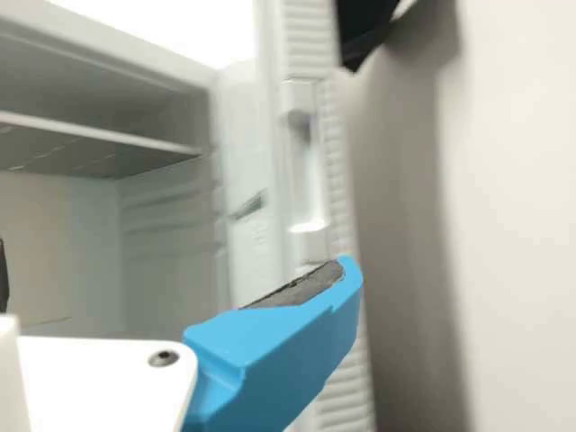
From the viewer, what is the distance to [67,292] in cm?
57.8

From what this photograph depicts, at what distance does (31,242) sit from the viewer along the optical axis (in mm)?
539

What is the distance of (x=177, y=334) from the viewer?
553 mm

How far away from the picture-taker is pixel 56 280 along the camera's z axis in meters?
0.565

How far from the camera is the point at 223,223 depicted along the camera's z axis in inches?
19.36

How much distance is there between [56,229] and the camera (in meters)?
0.563

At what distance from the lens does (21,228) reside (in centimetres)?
52.8

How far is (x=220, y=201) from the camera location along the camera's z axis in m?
0.494

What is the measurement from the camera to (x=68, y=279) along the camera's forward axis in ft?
1.900
